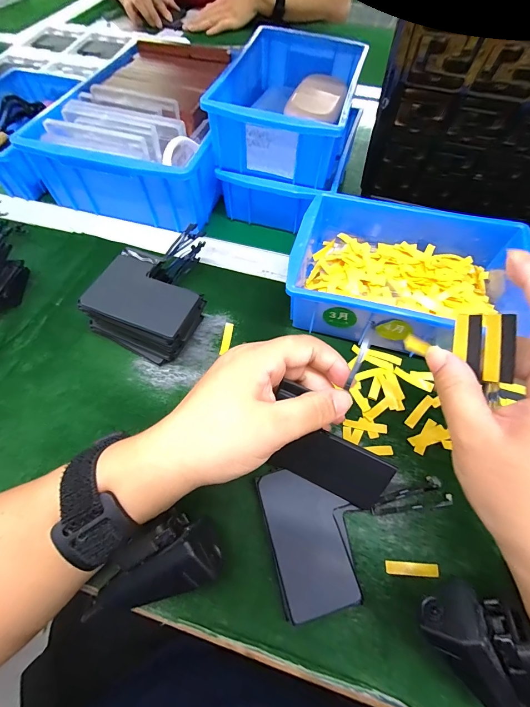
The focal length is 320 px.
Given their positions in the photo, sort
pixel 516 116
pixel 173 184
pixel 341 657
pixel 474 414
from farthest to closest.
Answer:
pixel 173 184, pixel 516 116, pixel 341 657, pixel 474 414

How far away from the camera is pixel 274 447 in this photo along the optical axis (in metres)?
0.158

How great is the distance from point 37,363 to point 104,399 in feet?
0.252

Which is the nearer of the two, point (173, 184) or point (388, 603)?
point (388, 603)

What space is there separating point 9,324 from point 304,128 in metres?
0.331

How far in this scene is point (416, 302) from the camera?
0.289m

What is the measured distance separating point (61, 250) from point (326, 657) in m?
0.437

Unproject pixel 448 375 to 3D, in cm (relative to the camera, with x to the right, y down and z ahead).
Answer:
(9.8, 1.2, 17.2)

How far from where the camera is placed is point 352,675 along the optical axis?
19.0 cm

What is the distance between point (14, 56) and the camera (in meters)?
0.605

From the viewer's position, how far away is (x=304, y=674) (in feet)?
0.627

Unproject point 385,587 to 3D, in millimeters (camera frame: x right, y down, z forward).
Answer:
(80, 155, 212)

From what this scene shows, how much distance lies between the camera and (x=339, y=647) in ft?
0.645

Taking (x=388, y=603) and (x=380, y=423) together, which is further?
(x=380, y=423)

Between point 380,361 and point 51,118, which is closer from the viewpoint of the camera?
point 380,361

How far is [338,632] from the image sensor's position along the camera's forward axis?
0.657 feet

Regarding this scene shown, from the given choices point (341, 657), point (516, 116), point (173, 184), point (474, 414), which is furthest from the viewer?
point (173, 184)

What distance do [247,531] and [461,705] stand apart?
0.154 m

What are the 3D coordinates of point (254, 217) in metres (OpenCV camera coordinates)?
(-0.012, -0.163, 0.384)

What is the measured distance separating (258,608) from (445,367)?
0.623 feet

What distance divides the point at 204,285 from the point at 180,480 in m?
0.227

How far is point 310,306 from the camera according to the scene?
0.273 meters

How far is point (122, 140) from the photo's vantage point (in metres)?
0.355
